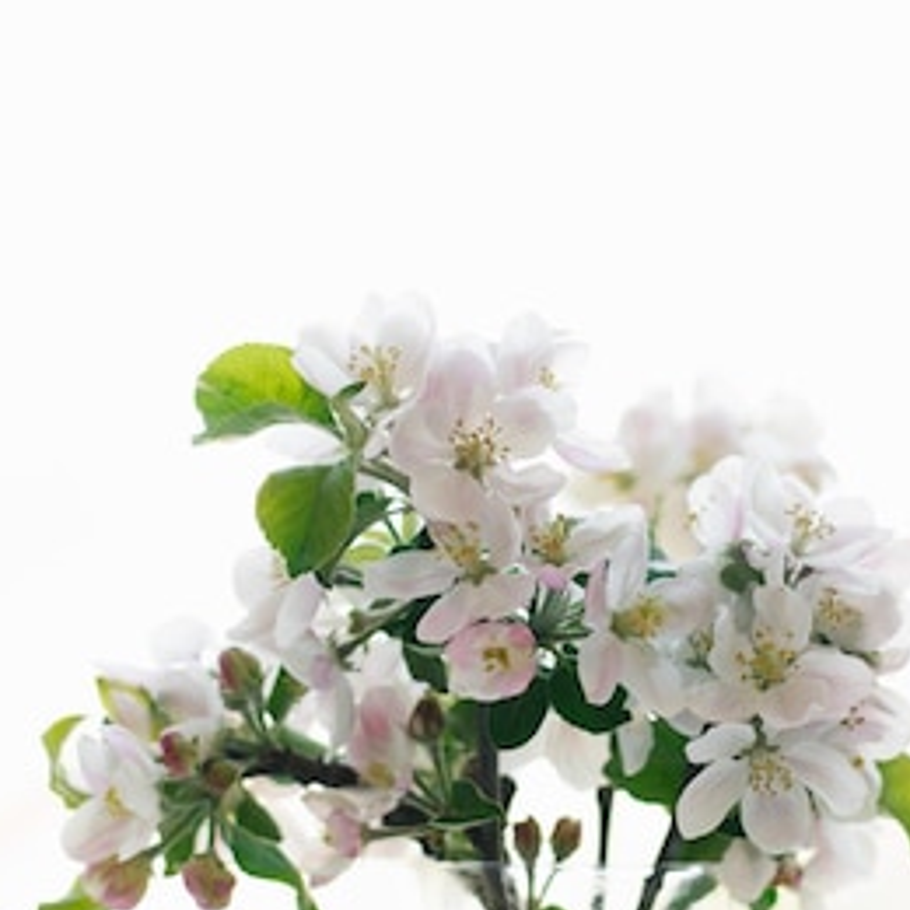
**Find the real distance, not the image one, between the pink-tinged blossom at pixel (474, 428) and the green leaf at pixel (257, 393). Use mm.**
~55 millimetres

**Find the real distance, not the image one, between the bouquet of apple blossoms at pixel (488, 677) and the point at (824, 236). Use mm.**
~329 millimetres

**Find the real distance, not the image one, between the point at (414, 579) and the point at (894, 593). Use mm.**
~114 millimetres

